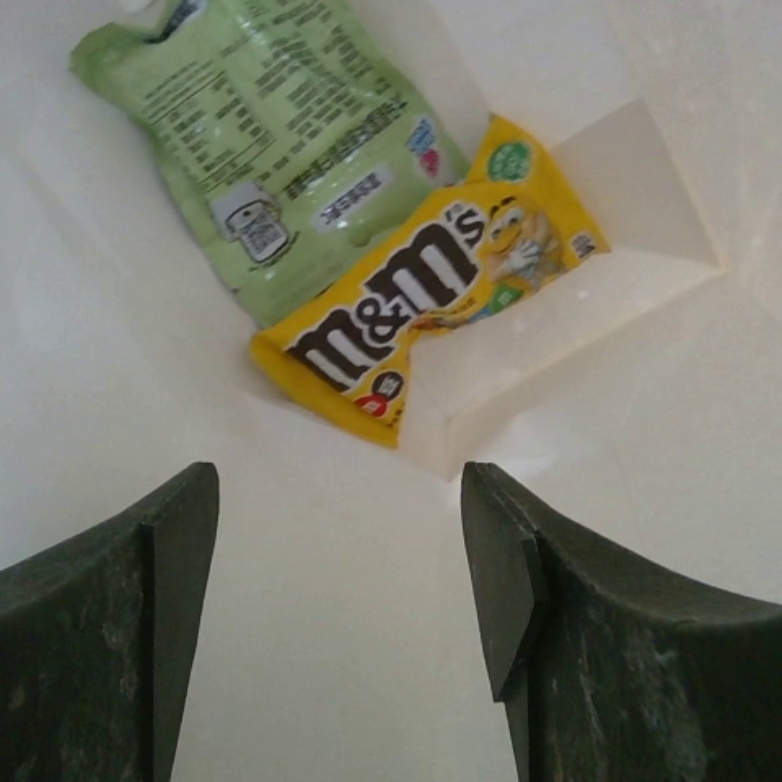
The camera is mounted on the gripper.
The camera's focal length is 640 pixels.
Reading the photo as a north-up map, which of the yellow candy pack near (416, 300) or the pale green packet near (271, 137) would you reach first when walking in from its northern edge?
the pale green packet
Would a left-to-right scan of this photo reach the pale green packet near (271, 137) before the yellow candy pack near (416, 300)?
yes
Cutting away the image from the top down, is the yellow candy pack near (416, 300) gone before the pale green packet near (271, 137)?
no
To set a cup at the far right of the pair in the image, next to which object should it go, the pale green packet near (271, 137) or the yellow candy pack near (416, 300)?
the yellow candy pack
